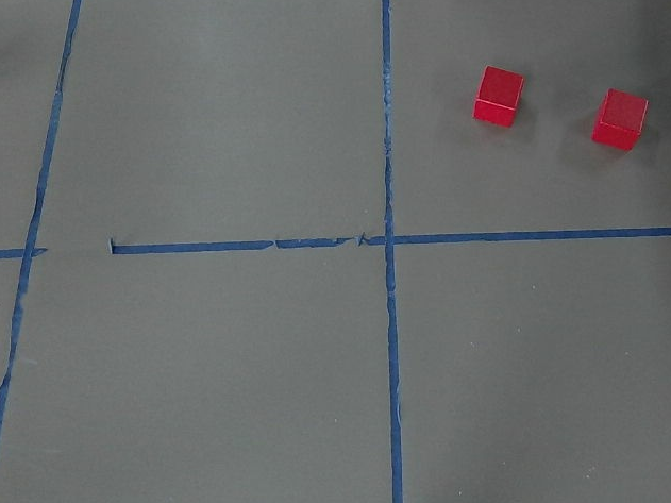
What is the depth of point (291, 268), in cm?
81.6
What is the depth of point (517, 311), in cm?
80.8
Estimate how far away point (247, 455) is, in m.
0.738
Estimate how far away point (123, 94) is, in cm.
89.4
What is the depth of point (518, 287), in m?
0.818
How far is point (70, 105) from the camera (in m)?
0.885
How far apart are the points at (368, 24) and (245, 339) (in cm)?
42.0
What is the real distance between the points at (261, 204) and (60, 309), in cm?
23.6
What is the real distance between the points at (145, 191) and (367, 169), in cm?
25.7
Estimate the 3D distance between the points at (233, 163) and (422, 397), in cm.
34.6
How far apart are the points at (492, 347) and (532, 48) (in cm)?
38.7
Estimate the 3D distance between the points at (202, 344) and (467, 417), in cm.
29.0
